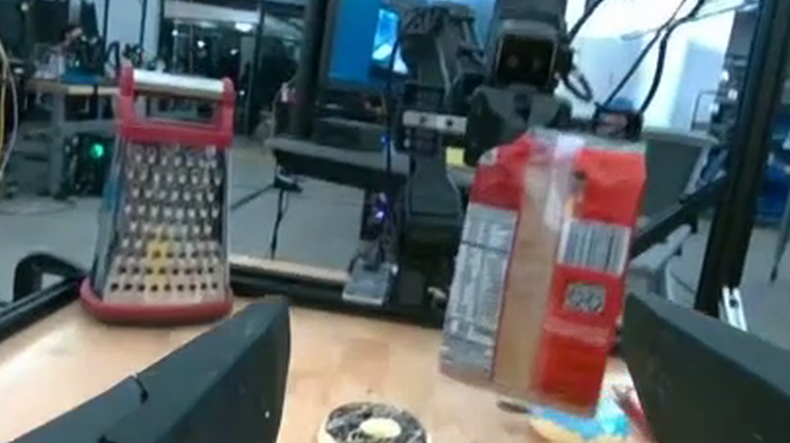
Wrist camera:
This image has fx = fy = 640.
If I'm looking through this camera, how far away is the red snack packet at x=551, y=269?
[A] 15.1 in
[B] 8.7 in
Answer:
[A]
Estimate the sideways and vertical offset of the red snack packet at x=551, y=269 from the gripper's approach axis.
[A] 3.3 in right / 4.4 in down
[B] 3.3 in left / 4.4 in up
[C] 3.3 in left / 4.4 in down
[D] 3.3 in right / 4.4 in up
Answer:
[A]
